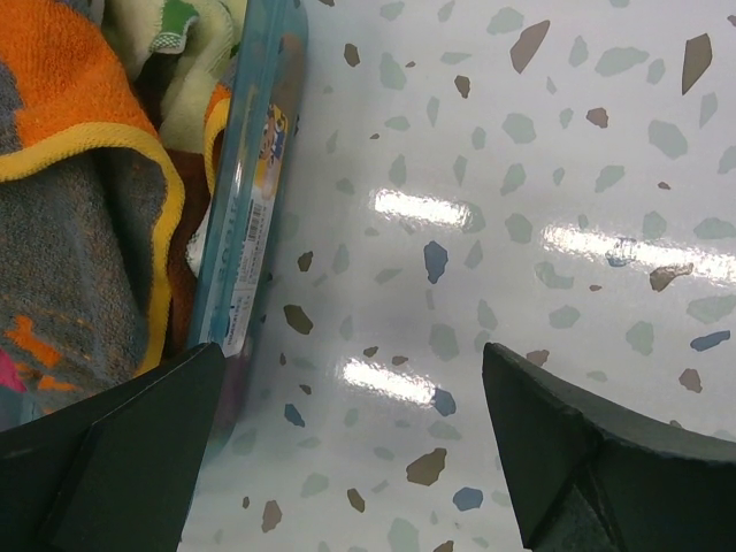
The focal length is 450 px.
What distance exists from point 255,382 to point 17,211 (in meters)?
0.146

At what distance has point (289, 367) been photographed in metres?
0.259

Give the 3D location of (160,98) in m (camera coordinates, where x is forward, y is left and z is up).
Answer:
(0.215, 0.104, 0.088)

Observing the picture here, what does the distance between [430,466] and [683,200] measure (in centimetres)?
17.8

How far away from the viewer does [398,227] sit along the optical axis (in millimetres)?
241

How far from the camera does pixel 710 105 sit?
0.655ft

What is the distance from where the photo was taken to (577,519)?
0.268 ft

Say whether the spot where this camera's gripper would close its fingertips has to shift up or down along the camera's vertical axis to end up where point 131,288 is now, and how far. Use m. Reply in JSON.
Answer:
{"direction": "up", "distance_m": 0.021}

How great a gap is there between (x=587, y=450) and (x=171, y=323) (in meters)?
0.161

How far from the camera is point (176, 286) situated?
0.181m

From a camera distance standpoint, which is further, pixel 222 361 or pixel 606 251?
pixel 606 251

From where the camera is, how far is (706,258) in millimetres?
200

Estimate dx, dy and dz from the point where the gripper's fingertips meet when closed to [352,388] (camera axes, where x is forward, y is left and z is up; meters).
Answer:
(0.100, 0.005, -0.036)

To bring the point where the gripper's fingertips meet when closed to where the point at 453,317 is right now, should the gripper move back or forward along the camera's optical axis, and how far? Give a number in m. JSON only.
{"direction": "forward", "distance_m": 0.084}

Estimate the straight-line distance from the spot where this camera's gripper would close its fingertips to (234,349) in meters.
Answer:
0.088

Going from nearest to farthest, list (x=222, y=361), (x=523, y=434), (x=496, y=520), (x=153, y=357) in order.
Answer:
(x=523, y=434)
(x=222, y=361)
(x=153, y=357)
(x=496, y=520)

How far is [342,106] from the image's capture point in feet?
0.820

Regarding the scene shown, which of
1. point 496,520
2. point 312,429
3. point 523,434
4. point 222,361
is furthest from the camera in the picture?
point 312,429

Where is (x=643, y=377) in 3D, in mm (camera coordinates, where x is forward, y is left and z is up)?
(207, -125, -46)

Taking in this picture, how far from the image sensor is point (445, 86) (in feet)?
0.766

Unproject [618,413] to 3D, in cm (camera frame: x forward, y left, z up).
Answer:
(8.9, -4.9, -2.7)

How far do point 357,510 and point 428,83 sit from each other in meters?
0.235

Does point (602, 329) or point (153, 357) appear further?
point (602, 329)

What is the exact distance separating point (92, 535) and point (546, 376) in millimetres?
101

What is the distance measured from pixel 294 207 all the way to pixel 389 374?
0.355 feet

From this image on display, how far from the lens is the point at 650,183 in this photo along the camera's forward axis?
0.677ft

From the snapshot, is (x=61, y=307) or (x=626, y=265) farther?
(x=626, y=265)
